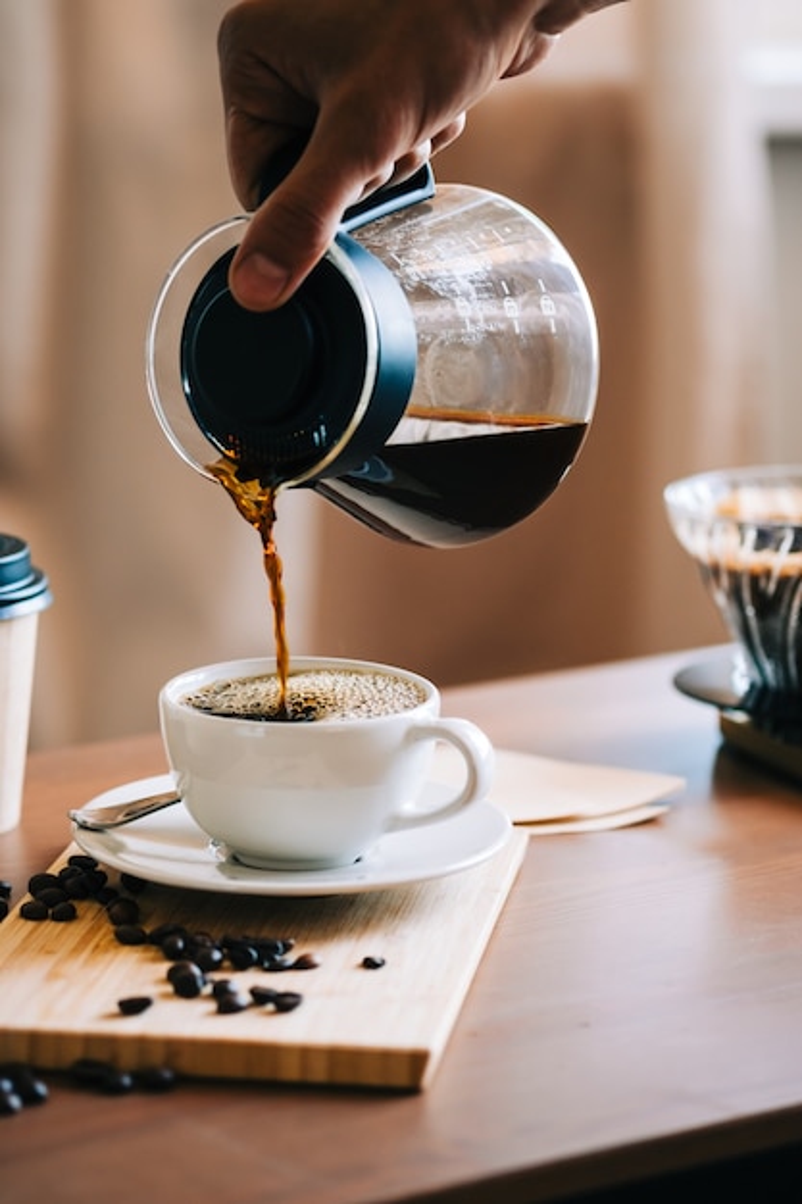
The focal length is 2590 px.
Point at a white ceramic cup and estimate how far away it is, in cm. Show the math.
Location: (314, 770)
Endpoints: (172, 766), (491, 774)
Span in the image = sqrt((491 - 172)^2 + (774 - 766)^2) = 319 px
Real span ≈ 10.7 cm
Distance from the camera = focal length * real span / span in the image = 2590 * 10.7 / 319 = 86.9 cm
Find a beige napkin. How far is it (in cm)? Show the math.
Location: (568, 791)
Endpoints: (433, 776), (666, 804)
Span in the image = sqrt((666 - 433)^2 + (804 - 776)^2) = 235 px
Real span ≈ 9.1 cm
Distance from the camera = focal length * real span / span in the image = 2590 * 9.1 / 235 = 100.3 cm
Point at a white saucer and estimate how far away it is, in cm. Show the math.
Location: (216, 872)
Endpoints: (74, 837), (493, 852)
Span in the image = sqrt((493 - 74)^2 + (852 - 837)^2) = 419 px
Real span ≈ 14.3 cm
Distance from the camera = focal length * real span / span in the image = 2590 * 14.3 / 419 = 88.4 cm
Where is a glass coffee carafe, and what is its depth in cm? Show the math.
Location: (389, 366)
Endpoints: (150, 374), (597, 358)
Span in the image = sqrt((597 - 150)^2 + (374 - 358)^2) = 447 px
Real span ≈ 15.1 cm
Distance from the camera = focal length * real span / span in the image = 2590 * 15.1 / 447 = 87.5 cm
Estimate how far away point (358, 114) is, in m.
0.849
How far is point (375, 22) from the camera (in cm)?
86.5
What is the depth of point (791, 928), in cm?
87.2
